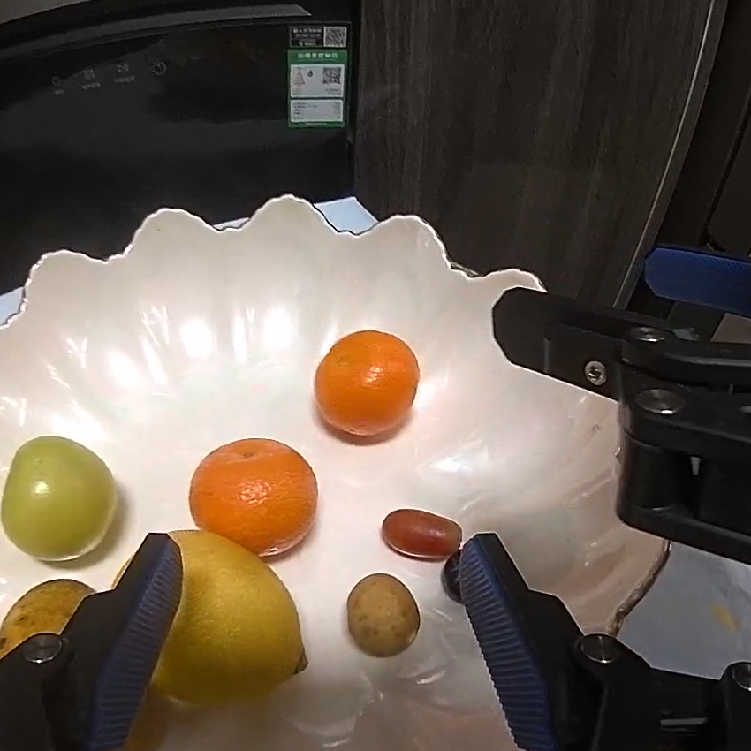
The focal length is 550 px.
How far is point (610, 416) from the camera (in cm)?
18.1
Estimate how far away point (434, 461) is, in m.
0.233
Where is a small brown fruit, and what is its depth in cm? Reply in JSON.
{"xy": [382, 615], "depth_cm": 16.6}
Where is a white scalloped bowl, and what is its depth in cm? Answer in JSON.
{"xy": [185, 227], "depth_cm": 25.5}
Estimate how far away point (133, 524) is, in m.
0.213
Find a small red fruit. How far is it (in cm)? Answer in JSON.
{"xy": [422, 534], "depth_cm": 19.5}
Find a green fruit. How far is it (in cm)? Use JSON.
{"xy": [58, 497], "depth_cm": 17.5}
